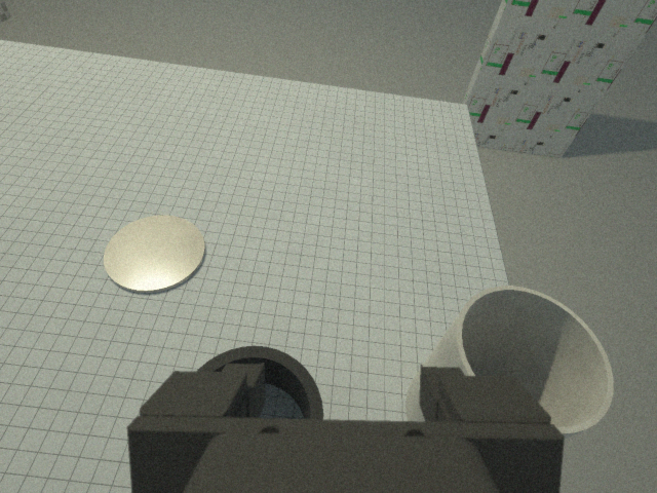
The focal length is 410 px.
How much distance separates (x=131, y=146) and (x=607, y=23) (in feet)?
6.10

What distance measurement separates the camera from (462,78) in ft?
8.13

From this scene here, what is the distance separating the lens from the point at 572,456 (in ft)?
3.80

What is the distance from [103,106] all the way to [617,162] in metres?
2.38

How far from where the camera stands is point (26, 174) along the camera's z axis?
425 millimetres

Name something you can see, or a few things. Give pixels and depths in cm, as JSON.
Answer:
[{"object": "coaster", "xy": [154, 254], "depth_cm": 37.2}, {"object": "mug", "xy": [528, 353], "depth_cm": 28.3}]

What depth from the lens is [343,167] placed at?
0.48 m

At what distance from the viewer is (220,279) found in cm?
36.7

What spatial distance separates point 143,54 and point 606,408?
8.738ft

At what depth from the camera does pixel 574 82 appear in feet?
5.76

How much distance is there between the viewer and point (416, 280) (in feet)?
1.27

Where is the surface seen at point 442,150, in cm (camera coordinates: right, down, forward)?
(14.7, -12.3, 52.1)

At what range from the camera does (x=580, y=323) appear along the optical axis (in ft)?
0.78

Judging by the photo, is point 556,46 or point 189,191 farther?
point 556,46

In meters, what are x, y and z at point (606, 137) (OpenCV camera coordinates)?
(1.524, -0.600, 2.225)

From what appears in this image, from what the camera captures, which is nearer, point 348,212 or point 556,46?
point 348,212

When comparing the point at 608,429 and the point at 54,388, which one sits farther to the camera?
the point at 608,429

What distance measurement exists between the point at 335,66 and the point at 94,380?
2432 mm
